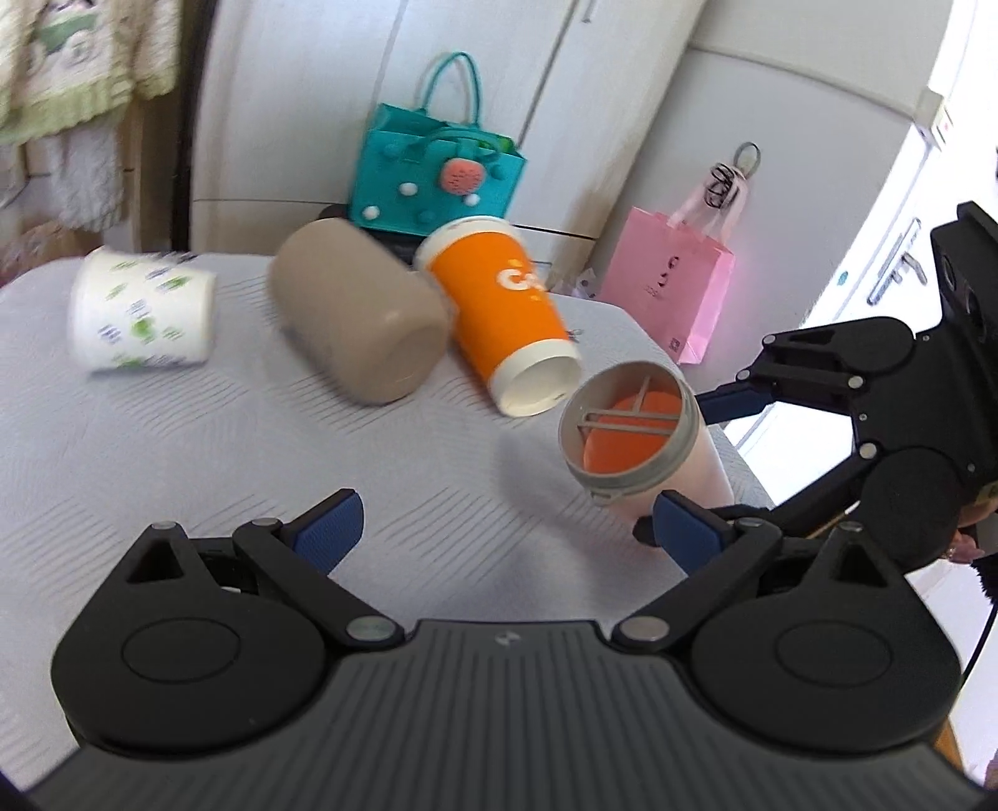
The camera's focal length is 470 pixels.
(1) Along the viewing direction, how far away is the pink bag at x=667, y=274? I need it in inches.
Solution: 37.5 in
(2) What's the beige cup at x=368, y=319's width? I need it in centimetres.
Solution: 7.4 cm
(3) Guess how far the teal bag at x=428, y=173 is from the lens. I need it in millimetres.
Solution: 732 mm
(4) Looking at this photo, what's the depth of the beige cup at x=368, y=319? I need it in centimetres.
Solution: 22.6 cm
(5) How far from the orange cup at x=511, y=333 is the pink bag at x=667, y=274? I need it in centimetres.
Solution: 78.9 cm
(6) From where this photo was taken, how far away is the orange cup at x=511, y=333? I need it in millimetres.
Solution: 277 mm
